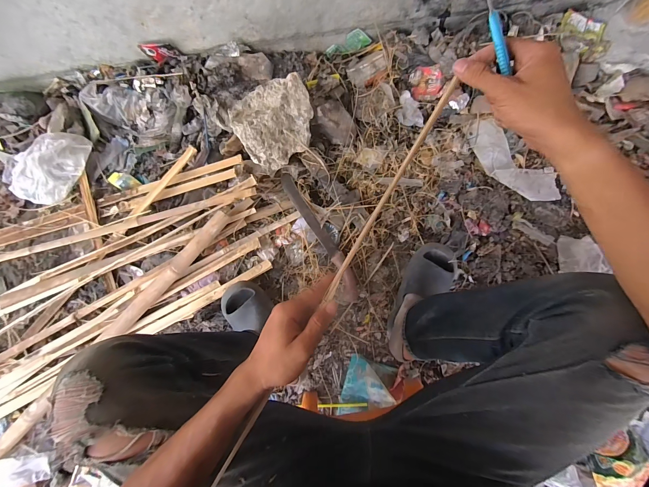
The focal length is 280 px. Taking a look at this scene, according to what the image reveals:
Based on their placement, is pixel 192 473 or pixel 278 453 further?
pixel 278 453

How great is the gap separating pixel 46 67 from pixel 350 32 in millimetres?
856

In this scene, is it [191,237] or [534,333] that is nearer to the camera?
[534,333]

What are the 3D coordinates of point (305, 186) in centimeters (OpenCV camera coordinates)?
(-5.6, -16.6, 82.9)

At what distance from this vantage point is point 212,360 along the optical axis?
466mm

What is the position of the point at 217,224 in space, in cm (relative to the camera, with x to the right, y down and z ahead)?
(-28.0, -5.1, 74.9)

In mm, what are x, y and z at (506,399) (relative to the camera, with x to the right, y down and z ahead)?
(229, 197, 359)

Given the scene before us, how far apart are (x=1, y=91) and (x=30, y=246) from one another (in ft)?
1.483

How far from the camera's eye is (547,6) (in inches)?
31.48

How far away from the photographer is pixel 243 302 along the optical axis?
733mm

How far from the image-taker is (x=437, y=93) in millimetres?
859

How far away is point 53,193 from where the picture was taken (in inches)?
32.10

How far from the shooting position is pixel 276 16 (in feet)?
2.412

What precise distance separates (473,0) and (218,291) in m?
1.023

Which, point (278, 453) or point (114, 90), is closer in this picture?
point (278, 453)

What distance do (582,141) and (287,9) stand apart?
0.750 m

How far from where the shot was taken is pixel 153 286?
752 mm

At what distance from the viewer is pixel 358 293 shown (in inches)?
30.11

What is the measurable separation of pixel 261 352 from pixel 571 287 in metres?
0.393

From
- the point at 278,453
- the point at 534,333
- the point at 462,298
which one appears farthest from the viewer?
the point at 462,298

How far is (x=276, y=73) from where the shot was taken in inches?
33.02

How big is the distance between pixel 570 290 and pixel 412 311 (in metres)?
0.333

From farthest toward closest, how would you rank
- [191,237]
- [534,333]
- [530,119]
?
[191,237] → [534,333] → [530,119]
